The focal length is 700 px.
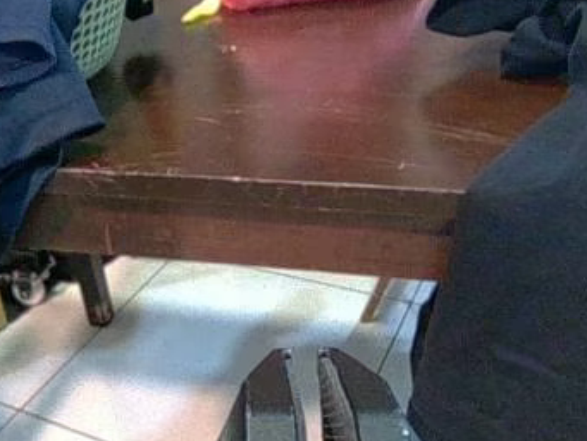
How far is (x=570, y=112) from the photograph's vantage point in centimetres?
39.8

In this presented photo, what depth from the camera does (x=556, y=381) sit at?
0.356 m

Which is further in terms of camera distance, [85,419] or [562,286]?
[85,419]

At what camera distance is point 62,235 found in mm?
465

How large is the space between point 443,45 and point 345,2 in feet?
0.600

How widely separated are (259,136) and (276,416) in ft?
1.248

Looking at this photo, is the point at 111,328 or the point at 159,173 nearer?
the point at 159,173

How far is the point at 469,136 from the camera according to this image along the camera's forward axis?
433 mm

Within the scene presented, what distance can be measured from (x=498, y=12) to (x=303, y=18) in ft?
0.714

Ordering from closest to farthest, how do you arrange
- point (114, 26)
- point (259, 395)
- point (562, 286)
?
point (259, 395), point (562, 286), point (114, 26)

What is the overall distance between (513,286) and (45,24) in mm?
308

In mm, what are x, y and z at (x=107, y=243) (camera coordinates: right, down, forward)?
(-127, 16, 466)

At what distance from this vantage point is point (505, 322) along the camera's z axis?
36.8 cm

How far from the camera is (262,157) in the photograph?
1.406 feet

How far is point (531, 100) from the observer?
1.553 ft

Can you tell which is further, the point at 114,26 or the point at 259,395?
the point at 114,26

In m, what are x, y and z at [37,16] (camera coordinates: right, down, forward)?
(-0.154, -0.123, 0.414)

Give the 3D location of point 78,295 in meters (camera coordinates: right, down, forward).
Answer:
(-0.439, 0.152, 1.373)

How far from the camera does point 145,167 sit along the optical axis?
424mm

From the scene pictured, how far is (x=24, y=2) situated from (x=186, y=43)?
0.829ft

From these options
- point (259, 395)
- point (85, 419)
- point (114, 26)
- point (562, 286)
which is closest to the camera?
point (259, 395)

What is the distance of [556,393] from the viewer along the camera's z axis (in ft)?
1.169

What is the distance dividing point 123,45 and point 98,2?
16.8cm
